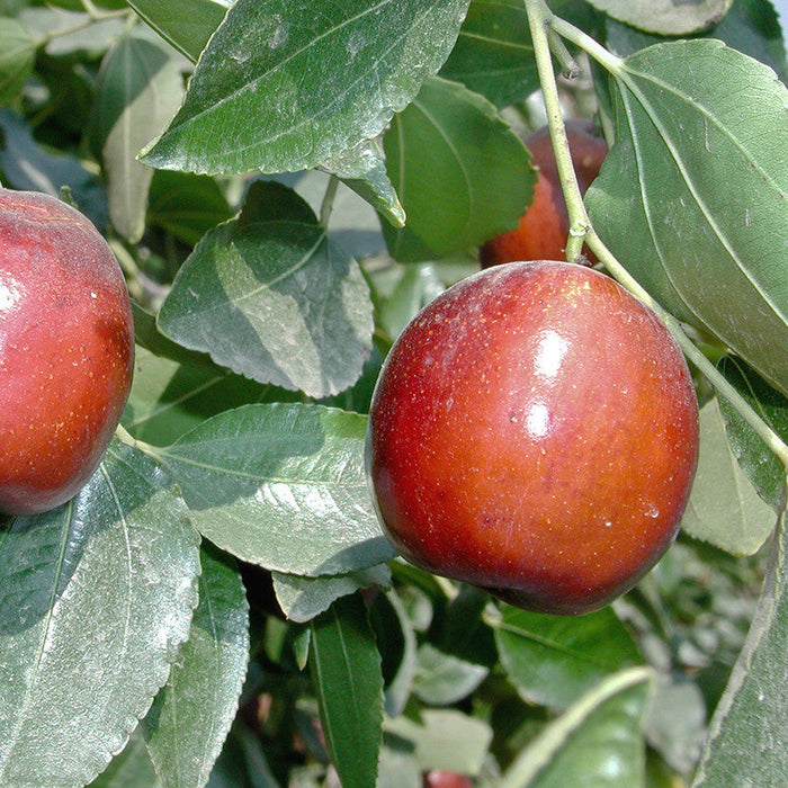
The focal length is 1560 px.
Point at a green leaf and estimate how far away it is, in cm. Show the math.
Location: (283, 487)
Endpoints: (179, 440), (393, 551)
Span in the image = √((393 − 179)² + (551 − 440)²) = 241 px
Actual span ≈ 2.9 cm
Distance = focal length × actual span / span in the image = 1560 × 2.9 / 241 = 18.8 cm
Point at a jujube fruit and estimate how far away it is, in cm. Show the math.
Location: (533, 437)
Endpoints: (522, 265), (546, 609)
Span in the image = √((546 − 522)² + (609 − 265)²) = 345 px
Actual span ≈ 3.6 cm
Distance = focal length × actual span / span in the image = 1560 × 3.6 / 345 = 16.3 cm
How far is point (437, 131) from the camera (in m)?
0.221
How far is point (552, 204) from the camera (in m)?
0.228
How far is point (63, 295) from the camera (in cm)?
15.7
